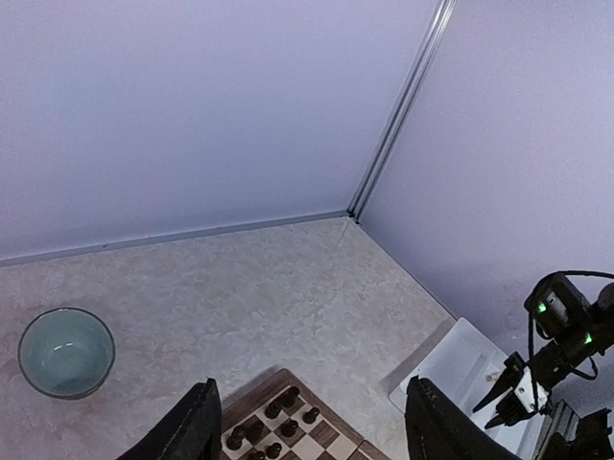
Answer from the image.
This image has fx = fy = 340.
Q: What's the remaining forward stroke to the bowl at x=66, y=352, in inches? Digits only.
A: 6.4
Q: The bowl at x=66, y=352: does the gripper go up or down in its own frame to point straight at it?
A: down
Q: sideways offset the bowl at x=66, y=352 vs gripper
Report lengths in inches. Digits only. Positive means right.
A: -11.6
